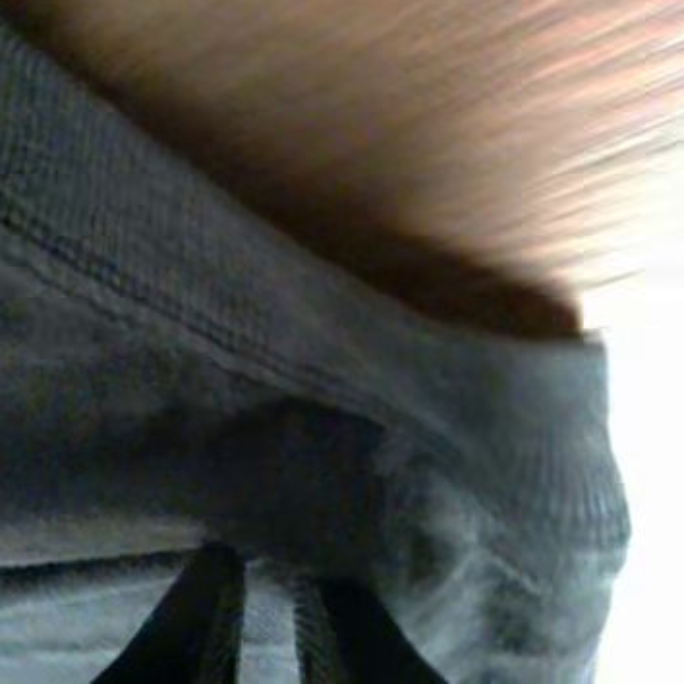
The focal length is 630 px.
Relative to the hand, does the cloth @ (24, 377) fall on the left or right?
left

